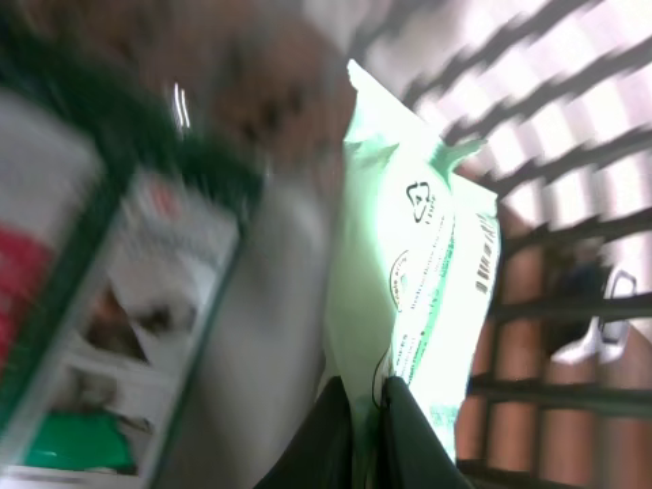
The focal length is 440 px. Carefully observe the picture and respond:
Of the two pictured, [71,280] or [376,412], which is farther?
[71,280]

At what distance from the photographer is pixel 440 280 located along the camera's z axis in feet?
0.372

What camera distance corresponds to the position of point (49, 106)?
0.209 meters

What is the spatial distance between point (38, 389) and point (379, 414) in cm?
17.2

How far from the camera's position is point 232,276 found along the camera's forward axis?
25.4cm

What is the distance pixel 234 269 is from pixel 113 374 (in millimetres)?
80

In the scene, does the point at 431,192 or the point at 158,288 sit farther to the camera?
the point at 158,288

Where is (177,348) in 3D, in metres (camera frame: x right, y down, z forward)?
(-0.074, 0.052, 0.226)

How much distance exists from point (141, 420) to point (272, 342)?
0.080 metres

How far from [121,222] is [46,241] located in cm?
3.2

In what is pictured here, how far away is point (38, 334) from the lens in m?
0.192

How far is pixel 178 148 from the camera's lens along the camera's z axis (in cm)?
24.4

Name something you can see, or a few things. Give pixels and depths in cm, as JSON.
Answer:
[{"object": "pale green packet", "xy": [427, 258], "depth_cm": 11.1}, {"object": "red-and-green box", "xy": [50, 313], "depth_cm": 19.5}]

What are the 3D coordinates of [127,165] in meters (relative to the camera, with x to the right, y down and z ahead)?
(-0.098, -0.039, 0.225)

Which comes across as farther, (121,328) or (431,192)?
(121,328)

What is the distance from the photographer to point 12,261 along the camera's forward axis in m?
0.190

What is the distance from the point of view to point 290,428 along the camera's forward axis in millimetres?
259

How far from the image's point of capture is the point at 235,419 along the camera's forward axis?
0.785 ft
